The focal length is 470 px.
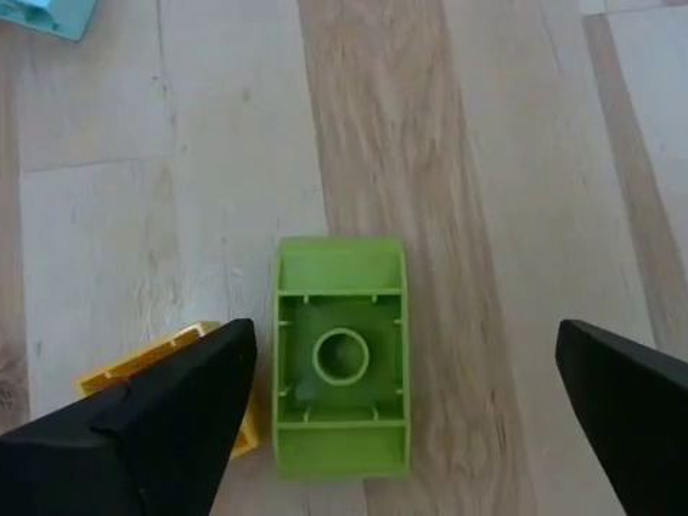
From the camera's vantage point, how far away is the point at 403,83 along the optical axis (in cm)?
12.4

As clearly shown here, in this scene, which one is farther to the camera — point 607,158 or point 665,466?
point 607,158

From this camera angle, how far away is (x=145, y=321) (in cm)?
11.8

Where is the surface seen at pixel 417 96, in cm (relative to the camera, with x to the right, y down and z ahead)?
(2.0, -4.3, 12.3)

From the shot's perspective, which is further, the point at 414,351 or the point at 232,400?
the point at 414,351

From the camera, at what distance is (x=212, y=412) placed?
8.5 cm

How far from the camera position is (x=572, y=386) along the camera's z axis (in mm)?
98

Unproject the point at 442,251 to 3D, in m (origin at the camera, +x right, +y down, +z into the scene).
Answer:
(0.026, -0.002, 0.120)

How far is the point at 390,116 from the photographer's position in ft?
0.403

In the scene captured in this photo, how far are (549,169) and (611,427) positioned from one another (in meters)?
0.067

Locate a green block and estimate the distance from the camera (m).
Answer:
(338, 376), 0.111 m

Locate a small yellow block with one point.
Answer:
[146,357]

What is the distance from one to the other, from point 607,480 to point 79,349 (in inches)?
5.42

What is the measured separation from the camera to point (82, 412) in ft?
0.217

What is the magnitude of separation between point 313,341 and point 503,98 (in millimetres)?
82

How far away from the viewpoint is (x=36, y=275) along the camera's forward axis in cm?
11.9

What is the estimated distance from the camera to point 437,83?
124 mm

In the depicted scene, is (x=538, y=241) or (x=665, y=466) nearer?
(x=665, y=466)

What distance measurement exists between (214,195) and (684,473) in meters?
0.112
